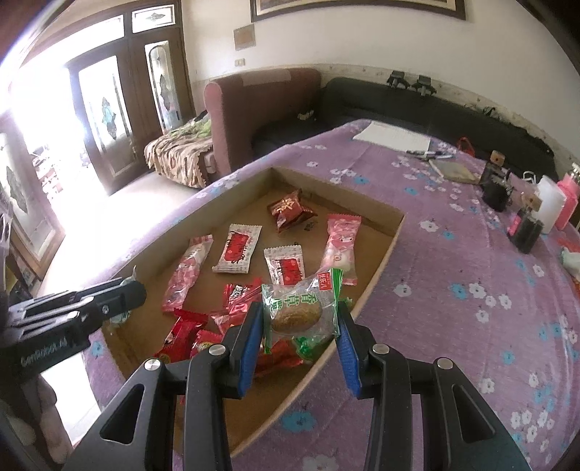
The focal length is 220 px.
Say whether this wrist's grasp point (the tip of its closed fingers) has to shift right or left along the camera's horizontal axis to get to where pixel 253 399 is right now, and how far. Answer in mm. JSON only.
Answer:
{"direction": "left", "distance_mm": 32}

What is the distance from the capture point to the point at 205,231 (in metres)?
0.259

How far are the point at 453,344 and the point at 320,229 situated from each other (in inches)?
7.56

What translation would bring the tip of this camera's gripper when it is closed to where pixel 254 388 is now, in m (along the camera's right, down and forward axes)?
(-0.032, 0.069, 0.014)

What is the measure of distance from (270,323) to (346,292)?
10.8 cm

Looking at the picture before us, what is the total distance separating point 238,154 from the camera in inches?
50.34

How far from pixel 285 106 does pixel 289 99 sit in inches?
2.64

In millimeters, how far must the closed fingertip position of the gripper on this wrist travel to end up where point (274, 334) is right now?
26

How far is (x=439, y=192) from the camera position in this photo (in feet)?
1.058

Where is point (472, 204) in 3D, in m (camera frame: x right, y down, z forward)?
(0.316, -0.080, 0.301)

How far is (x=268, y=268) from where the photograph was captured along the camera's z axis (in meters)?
0.215

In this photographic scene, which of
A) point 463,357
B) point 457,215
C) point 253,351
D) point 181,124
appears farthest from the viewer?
point 181,124

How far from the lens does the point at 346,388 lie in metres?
0.143

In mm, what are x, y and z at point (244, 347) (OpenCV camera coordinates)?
(-20, 38, 79)

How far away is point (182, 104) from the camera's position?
7.586 ft

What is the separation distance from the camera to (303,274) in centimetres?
20.5

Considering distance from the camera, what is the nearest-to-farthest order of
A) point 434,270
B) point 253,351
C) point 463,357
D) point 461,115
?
point 253,351
point 463,357
point 434,270
point 461,115

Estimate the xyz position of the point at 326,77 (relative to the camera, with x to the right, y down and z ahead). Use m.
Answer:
(0.252, -1.421, 1.437)

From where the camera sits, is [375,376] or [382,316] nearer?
[375,376]

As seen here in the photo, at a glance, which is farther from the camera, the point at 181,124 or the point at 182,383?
the point at 181,124

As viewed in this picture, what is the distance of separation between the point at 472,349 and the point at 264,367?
19.3cm

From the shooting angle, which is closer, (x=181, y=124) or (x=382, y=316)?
(x=382, y=316)

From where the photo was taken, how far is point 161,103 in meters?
2.058

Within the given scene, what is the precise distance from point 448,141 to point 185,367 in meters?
1.519

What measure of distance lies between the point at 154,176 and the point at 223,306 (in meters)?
2.591

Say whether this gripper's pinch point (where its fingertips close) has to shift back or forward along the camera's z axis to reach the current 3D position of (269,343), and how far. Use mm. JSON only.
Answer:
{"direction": "back", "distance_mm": 24}

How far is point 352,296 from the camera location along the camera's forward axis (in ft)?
0.642
